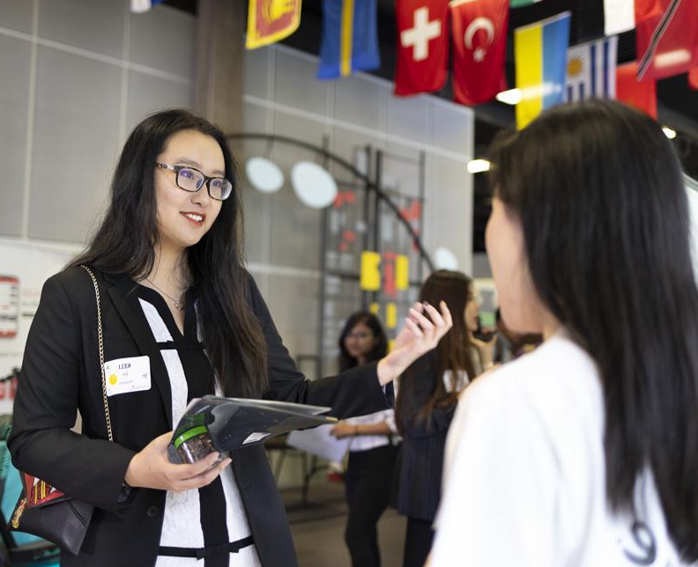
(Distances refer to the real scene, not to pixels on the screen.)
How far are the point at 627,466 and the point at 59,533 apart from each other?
3.72 ft

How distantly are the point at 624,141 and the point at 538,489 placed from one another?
1.19ft

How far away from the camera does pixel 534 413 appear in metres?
0.66

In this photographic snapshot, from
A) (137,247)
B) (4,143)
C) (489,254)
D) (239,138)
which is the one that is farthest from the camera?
(239,138)

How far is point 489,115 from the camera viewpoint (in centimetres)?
956

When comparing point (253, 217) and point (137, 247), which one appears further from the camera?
point (253, 217)

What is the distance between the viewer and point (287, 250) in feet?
24.0

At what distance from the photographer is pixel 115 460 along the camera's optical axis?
1.37 m

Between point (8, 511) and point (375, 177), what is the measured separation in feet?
17.7

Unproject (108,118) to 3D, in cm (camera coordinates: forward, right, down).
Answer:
(606, -198, -136)

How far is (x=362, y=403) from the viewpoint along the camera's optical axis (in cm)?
171

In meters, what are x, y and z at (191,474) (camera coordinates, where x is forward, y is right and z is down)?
(1.29, -0.28, 0.34)

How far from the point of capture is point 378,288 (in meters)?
7.85

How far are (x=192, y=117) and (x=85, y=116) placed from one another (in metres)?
4.57

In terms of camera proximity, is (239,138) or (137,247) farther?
(239,138)

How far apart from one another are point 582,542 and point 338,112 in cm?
751

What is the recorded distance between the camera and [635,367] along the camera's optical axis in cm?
70

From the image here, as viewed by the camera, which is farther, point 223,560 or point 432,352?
point 432,352

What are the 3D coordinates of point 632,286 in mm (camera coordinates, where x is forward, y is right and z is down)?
(718, 277, 3)

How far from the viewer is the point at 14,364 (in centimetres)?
540

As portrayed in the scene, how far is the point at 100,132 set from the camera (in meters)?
5.99

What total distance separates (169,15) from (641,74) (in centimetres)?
419

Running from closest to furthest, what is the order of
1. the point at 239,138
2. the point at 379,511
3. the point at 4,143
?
the point at 379,511 < the point at 4,143 < the point at 239,138
